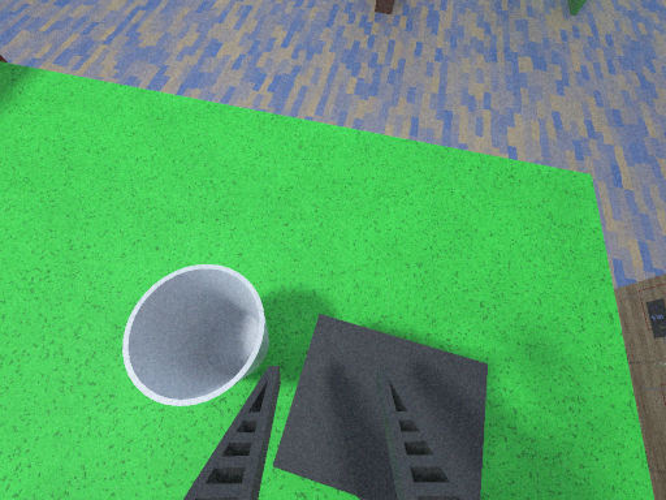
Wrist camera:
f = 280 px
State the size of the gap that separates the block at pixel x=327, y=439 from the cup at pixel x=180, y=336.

Approximately 27 mm.

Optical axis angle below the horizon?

Approximately 66°.

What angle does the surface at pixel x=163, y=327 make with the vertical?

Approximately 8°.

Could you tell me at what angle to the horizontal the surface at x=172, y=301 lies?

Approximately 82°.

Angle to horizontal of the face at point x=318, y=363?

Approximately 0°.

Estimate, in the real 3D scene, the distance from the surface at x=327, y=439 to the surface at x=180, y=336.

Approximately 128 mm.

